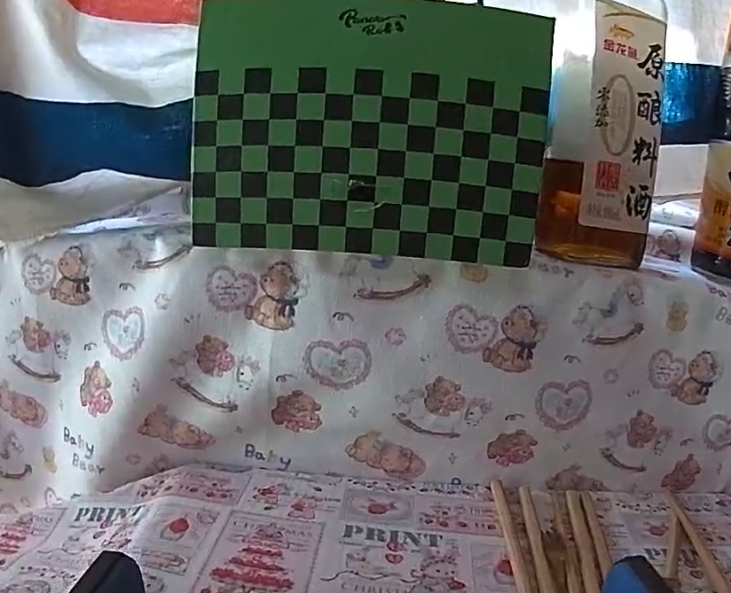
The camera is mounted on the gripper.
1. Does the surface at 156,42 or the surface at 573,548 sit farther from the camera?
The surface at 156,42
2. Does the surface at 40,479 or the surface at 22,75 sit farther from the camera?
The surface at 40,479
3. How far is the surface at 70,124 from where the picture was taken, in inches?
11.7in
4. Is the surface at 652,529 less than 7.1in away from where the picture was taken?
No
